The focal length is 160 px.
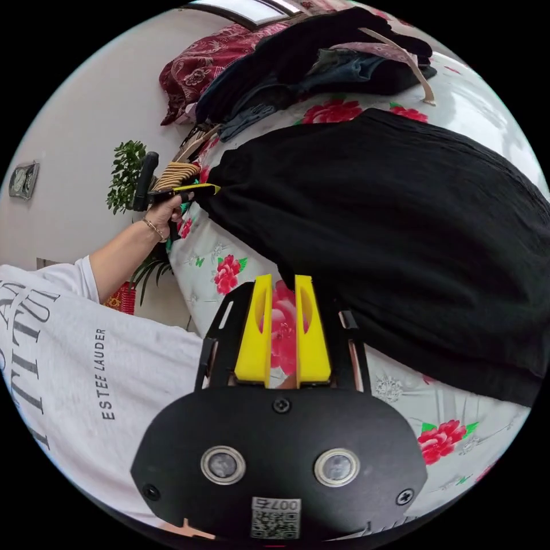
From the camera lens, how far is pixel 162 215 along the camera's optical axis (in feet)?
0.98

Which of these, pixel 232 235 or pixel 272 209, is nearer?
pixel 272 209

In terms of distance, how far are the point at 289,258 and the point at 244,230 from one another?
112mm

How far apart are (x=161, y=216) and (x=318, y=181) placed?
1.109 ft

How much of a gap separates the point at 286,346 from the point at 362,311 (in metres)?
0.12

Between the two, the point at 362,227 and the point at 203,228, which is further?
the point at 203,228

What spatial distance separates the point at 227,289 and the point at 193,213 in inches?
15.15

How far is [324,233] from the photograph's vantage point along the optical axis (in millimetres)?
186

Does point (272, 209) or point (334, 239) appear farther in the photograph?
point (272, 209)

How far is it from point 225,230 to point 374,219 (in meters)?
0.31

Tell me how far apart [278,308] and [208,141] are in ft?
3.34

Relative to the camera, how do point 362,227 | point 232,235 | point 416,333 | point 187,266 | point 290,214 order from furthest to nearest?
point 187,266, point 232,235, point 290,214, point 362,227, point 416,333

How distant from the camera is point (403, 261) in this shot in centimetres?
13.2

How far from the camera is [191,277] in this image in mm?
432

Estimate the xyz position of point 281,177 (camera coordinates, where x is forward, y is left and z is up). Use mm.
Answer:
(232, -8, 166)

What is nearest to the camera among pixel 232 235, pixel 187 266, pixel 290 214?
pixel 290 214

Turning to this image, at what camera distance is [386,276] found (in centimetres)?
14.2

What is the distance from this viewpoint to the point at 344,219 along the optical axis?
0.587 ft

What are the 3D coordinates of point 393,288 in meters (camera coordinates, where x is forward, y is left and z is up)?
(0.140, -0.122, -0.009)

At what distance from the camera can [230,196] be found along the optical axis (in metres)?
0.29

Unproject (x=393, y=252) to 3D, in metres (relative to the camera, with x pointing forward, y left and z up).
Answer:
(0.141, -0.122, 0.029)

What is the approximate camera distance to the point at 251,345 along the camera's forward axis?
0.07 meters

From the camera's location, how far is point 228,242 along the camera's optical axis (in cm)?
33.9
